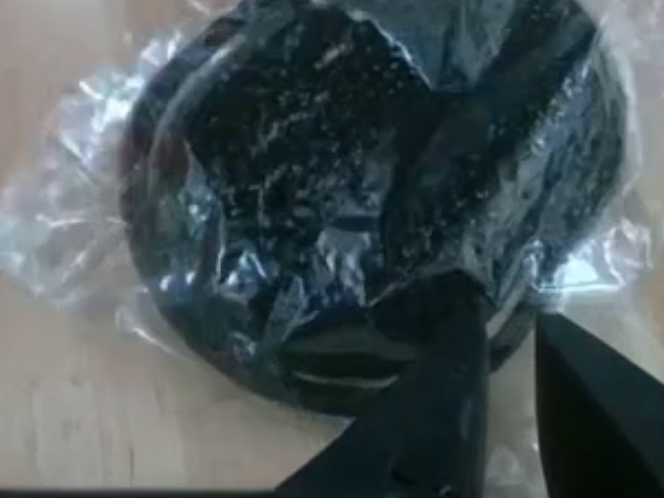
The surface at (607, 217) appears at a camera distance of 12 centimetres.
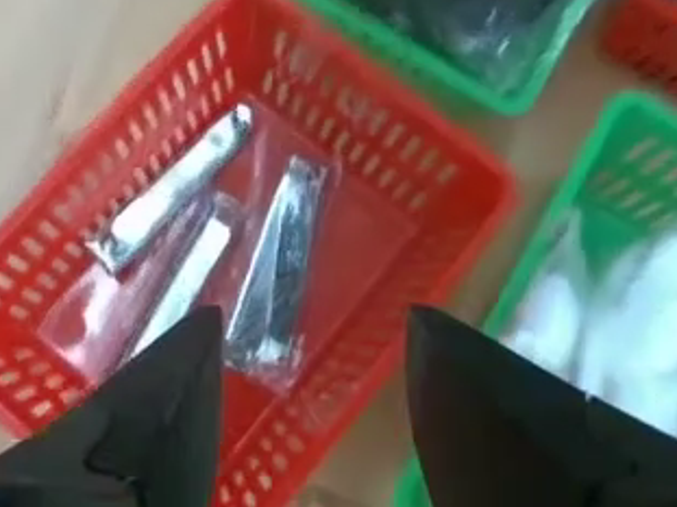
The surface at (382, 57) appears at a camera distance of 24 centimetres.
